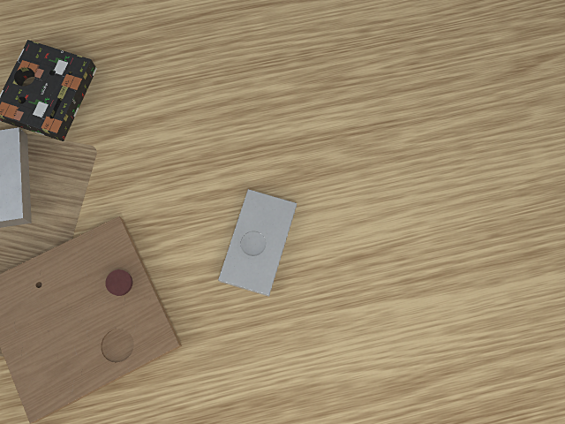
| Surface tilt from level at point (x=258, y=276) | 0 degrees |
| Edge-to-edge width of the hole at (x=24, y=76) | 29mm |
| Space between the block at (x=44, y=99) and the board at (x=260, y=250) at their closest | 269mm |
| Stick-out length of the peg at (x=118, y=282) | 8mm |
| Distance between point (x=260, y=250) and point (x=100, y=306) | 216mm |
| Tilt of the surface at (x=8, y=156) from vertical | 90 degrees |
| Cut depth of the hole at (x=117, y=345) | 5mm |
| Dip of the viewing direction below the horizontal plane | 75 degrees |
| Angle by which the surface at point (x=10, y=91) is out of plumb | 90 degrees |
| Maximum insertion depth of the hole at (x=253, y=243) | 4mm |
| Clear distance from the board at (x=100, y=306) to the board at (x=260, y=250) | 78mm |
